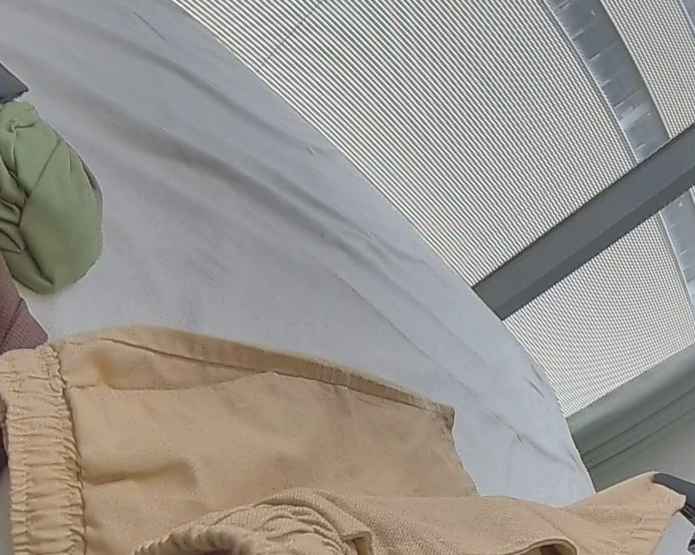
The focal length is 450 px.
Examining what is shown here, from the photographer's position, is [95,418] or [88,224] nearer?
[95,418]

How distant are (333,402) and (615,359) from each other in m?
1.702

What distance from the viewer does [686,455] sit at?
5.258 feet

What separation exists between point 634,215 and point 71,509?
1586 mm

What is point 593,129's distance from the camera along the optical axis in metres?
1.304

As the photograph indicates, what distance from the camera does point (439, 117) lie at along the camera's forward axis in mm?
1258

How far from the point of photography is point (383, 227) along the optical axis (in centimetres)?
94.4

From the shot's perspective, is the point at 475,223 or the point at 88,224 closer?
the point at 88,224

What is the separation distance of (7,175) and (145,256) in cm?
11.9

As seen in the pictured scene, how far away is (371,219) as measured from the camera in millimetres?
916

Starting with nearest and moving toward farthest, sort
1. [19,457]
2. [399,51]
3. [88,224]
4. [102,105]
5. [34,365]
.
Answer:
[19,457]
[34,365]
[88,224]
[102,105]
[399,51]

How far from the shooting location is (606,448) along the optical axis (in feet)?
5.680

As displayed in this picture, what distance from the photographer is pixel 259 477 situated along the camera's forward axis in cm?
21.7

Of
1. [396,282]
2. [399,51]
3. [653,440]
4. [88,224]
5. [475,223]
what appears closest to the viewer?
[88,224]

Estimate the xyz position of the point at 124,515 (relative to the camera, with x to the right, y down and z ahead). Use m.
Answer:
(-0.086, 0.088, 0.141)

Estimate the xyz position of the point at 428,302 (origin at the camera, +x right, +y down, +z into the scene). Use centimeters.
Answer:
(15.3, 4.5, 83.8)

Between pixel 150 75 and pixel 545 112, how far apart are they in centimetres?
113.6

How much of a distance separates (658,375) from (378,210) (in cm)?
141.8

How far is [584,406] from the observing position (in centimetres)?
174.5

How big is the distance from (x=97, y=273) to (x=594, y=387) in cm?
193.2

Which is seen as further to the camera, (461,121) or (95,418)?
(461,121)

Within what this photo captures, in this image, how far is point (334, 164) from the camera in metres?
0.983

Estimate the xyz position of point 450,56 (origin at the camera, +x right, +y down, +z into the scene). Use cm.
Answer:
(27.5, -60.3, 117.1)
